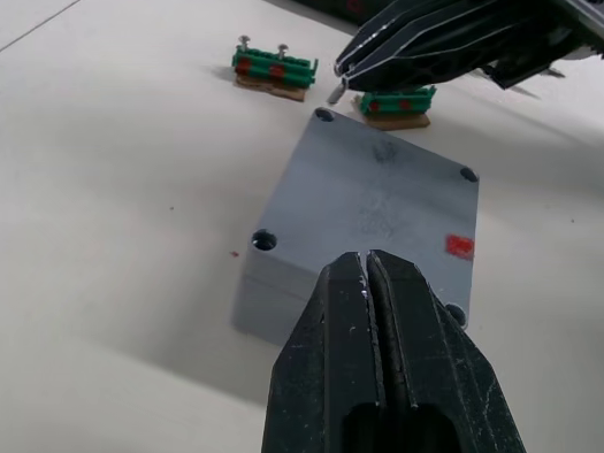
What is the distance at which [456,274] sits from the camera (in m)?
0.14

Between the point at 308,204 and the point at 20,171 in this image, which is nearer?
the point at 308,204

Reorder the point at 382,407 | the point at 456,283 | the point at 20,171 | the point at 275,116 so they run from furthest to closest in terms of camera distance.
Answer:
1. the point at 275,116
2. the point at 20,171
3. the point at 456,283
4. the point at 382,407

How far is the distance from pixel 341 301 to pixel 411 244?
8.2 centimetres

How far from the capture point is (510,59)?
0.581 feet

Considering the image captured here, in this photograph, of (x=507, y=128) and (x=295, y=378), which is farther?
(x=507, y=128)

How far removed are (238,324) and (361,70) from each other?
10.5 centimetres

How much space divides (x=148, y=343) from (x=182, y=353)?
0.01 m

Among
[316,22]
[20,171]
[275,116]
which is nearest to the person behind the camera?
[20,171]

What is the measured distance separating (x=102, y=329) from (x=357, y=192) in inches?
4.02

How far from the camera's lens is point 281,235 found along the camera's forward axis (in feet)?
0.45

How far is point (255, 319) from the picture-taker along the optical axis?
0.523ft

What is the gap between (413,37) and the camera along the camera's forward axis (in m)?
0.16

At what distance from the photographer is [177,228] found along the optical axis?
195 millimetres

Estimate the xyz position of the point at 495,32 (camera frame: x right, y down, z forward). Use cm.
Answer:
(7.0, -7.0, 16.1)

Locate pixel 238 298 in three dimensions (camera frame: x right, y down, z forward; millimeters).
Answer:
(-21, 24, 153)

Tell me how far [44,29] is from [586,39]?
0.27m

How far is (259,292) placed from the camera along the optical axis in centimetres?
14.7

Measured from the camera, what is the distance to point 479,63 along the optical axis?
16.9cm

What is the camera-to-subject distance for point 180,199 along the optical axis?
0.20 m

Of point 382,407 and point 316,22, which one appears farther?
point 316,22

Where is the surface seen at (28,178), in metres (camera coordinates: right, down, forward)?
(-0.116, -0.020, 0.196)
